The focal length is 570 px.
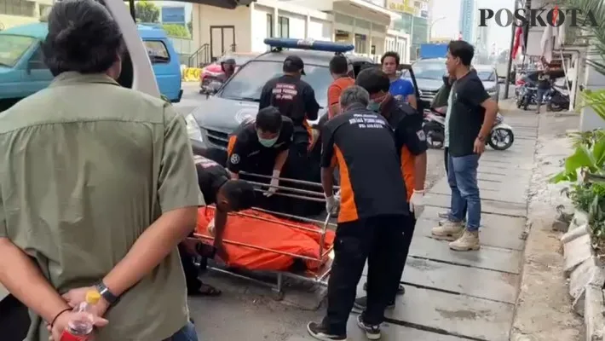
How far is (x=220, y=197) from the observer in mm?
3033

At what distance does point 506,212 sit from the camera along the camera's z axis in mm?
6305

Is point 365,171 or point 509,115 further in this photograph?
point 509,115

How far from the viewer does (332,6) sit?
39.5 m

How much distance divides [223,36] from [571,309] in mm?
30219

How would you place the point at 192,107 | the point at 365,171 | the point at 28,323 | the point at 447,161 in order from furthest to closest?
1. the point at 192,107
2. the point at 447,161
3. the point at 365,171
4. the point at 28,323

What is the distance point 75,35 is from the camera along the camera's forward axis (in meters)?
1.48

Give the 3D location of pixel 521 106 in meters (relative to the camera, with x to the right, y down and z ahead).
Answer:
(7.34, -2.15, 19.14)

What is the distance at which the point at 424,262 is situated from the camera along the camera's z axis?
474 cm

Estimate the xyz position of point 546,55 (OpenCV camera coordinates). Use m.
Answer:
(6.26, -2.94, 14.66)

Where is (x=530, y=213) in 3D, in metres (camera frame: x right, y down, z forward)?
(2.32, 0.44, 5.82)

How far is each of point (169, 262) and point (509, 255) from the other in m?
4.00

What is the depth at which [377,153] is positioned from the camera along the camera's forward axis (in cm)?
314

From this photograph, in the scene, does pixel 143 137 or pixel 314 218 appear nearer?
pixel 143 137

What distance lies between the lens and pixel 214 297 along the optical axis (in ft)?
12.9

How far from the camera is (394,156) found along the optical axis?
3.22 m

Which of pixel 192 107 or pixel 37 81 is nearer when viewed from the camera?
pixel 37 81

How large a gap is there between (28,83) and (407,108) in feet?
7.22

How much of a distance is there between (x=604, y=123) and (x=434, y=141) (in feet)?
9.01

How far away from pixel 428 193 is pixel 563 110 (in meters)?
12.1

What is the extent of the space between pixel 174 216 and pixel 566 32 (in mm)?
10626

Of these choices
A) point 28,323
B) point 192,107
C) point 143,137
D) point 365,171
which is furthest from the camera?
point 192,107

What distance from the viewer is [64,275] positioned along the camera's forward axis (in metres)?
1.49
